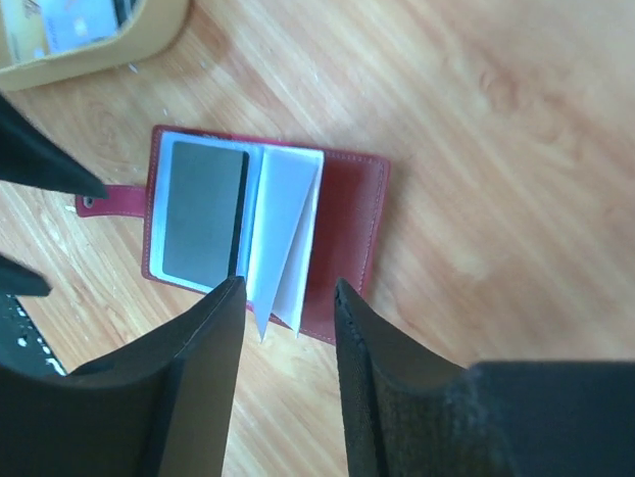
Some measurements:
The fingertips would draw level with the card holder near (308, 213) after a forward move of 2.7 in.
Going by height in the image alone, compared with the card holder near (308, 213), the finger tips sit lower.
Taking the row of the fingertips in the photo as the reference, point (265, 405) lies below it.
